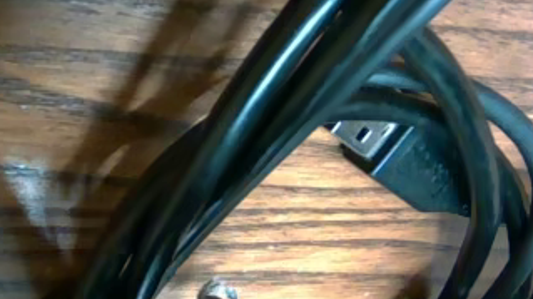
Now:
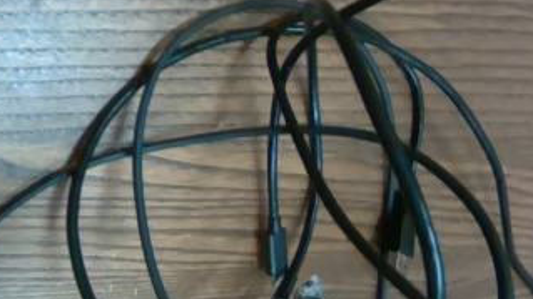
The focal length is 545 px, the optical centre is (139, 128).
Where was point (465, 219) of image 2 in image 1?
out of view
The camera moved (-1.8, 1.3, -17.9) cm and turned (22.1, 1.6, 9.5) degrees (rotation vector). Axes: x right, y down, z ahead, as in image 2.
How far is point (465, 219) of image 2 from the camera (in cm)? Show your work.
Same point in image 1: out of view, so can't triangulate
Depth by eye: about 33.4 cm
